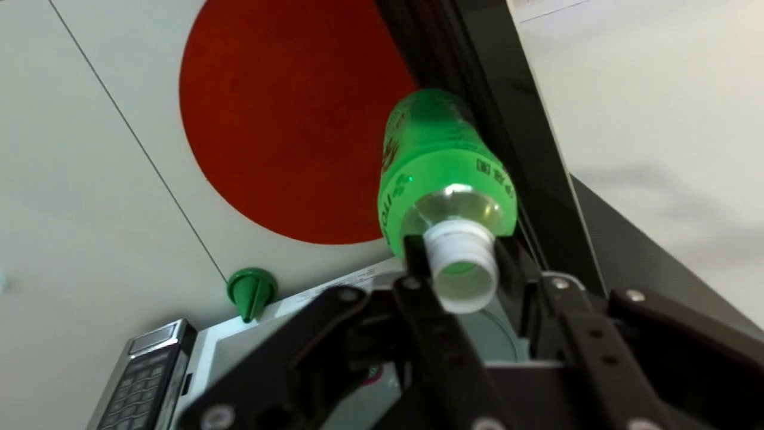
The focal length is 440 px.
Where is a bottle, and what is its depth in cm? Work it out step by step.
Pixel: (446, 200)
Edges: (386, 239), (502, 166)
Size in pixels = √((502 - 386)² + (239 - 166)²) = 137 px
True size ≈ 6.1 cm
Distance = focal length × true size / size in pixels = 440 × 6.1 / 137 = 19.6 cm
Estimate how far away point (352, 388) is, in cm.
12.0
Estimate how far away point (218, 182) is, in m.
0.549
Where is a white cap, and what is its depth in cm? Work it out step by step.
Pixel: (457, 239)
Edges: (455, 219), (473, 311)
Size in pixels = √((473 - 455)² + (311 - 219)²) = 94 px
True size ≈ 3.6 cm
Distance = focal length × true size / size in pixels = 440 × 3.6 / 94 = 16.9 cm
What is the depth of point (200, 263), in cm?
60.6
